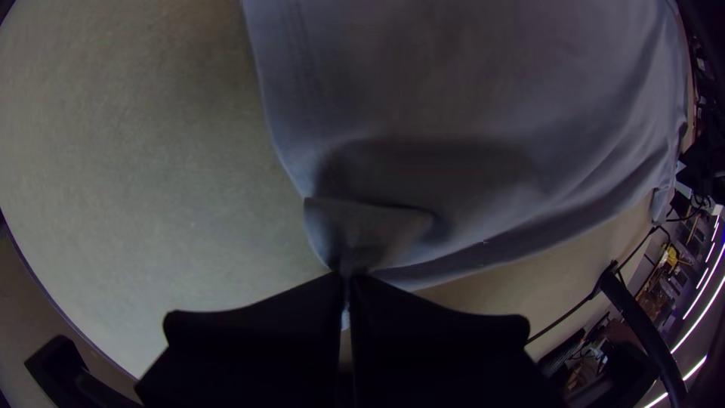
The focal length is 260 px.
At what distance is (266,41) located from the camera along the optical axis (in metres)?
0.071

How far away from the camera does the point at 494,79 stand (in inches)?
3.23

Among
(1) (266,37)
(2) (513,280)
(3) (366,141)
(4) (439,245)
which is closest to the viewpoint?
(1) (266,37)

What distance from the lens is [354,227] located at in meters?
0.102

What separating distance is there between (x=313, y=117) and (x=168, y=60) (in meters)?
0.063

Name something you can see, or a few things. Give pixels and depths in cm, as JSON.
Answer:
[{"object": "t-shirt", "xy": [468, 98], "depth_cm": 8.6}]

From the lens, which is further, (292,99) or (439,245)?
(439,245)

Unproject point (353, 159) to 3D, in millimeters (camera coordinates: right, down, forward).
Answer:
(3, -17, 94)

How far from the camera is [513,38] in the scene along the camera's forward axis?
72 mm

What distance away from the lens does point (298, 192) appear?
0.101m

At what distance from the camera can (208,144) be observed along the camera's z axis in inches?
3.49

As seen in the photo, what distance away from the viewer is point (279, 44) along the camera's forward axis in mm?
71

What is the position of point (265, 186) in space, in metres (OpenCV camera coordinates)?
(-0.032, -0.008, 0.100)

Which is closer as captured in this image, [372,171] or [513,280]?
[372,171]

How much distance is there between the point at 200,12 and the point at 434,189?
117mm

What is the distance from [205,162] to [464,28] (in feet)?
0.364

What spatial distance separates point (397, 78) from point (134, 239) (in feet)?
0.474

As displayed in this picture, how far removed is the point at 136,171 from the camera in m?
0.088
